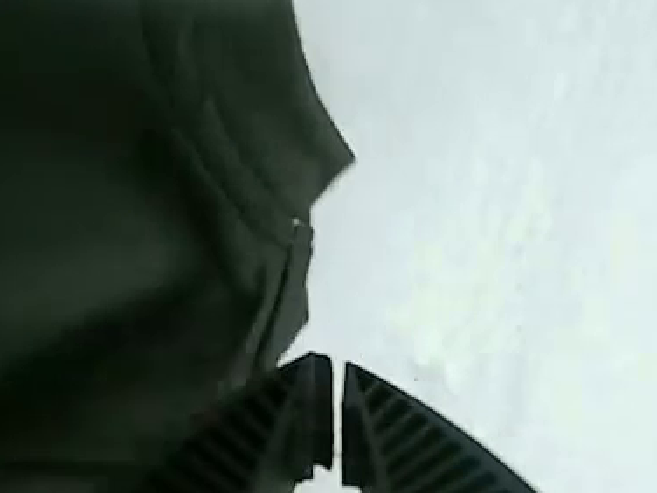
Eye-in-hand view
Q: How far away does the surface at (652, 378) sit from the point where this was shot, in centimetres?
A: 18.0 cm.
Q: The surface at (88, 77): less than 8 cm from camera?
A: Nope.
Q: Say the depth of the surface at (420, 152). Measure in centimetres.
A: 16.9 cm.
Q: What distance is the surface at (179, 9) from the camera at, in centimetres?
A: 15.2 cm.
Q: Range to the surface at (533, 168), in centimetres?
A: 16.9 cm.
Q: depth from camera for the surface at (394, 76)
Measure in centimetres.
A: 16.4 cm.
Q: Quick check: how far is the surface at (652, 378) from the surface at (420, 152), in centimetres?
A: 7.7 cm.
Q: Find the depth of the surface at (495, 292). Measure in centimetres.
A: 17.6 cm.
